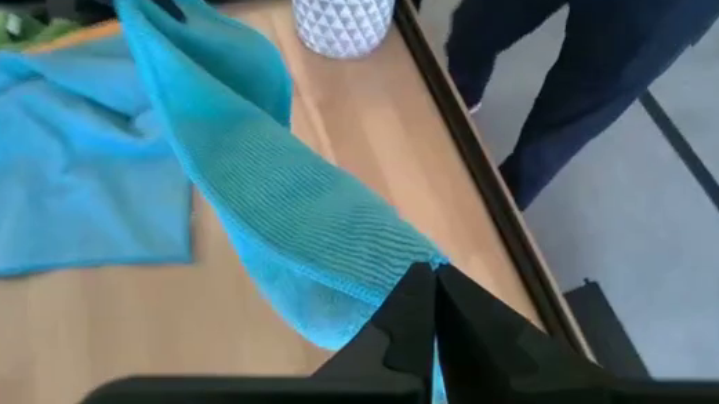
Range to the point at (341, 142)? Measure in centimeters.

54.3

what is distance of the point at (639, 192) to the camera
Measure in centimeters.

156.3

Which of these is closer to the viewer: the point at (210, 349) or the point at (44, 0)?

point at (210, 349)

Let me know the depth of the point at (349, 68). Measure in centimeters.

59.6

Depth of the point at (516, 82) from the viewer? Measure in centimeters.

173.6

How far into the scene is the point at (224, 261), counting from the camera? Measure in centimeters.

46.5

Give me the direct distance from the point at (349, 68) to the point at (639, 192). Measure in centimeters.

141.8

